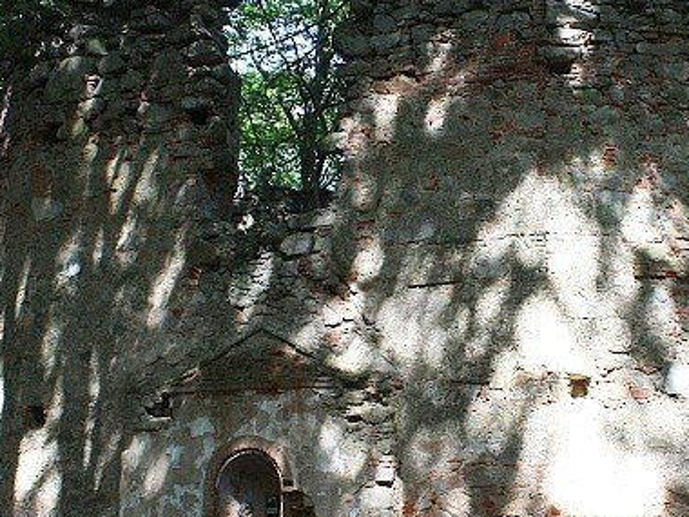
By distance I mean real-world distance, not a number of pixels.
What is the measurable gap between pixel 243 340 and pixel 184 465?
1019mm

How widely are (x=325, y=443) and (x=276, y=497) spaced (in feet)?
1.97

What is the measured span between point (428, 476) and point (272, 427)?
1.24 meters

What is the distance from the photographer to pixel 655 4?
1074 centimetres

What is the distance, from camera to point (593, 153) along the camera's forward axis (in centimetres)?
1035

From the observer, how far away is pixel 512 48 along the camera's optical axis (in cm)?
1071

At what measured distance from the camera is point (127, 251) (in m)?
11.6

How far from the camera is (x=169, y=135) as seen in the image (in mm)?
11812

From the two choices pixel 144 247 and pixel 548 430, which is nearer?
pixel 548 430

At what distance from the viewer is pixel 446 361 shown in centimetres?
1022

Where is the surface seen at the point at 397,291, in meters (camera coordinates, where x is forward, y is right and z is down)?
(10.54, 0.41, 0.24)

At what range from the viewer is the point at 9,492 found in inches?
452

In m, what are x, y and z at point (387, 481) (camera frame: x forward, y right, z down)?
(10.16, 0.31, 1.61)

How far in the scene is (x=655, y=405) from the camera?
9786 millimetres

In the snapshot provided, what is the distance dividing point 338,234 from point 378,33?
1656mm

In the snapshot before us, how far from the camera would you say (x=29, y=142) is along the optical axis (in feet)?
41.0

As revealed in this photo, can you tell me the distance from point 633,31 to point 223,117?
11.3ft

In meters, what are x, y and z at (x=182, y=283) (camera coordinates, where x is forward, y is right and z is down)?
(11.29, -1.26, 0.20)

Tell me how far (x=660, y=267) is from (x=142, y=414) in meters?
4.08
